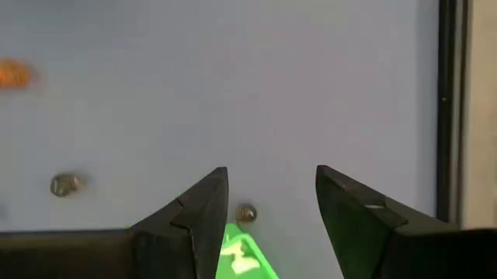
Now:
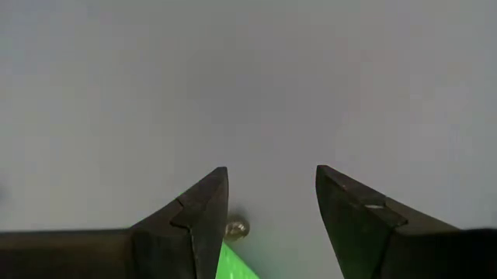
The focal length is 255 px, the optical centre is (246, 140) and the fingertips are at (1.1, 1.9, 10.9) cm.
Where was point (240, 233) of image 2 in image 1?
[249, 217]
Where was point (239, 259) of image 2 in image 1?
[249, 237]
